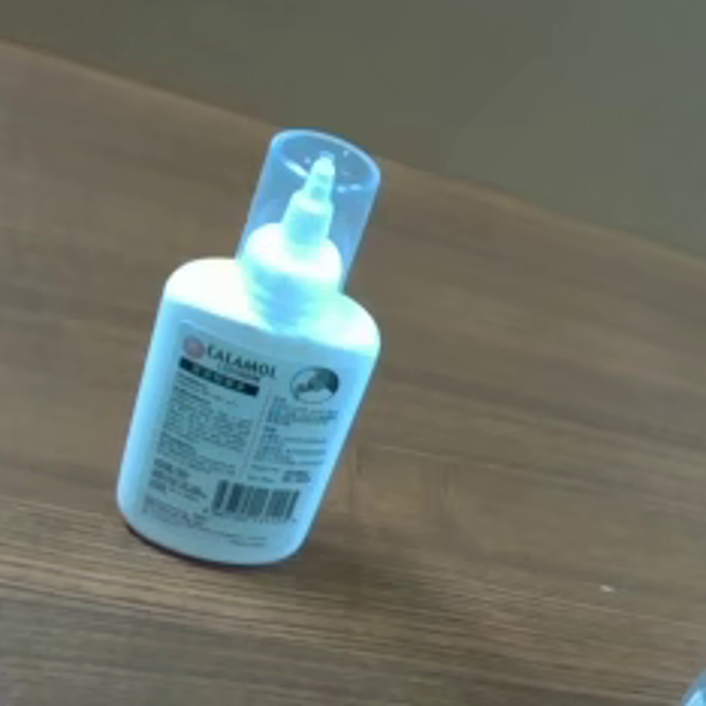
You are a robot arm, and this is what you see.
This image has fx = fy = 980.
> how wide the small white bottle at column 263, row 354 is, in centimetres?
About 6.1 centimetres.
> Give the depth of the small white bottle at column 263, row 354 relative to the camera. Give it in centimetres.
26.5 centimetres or so.
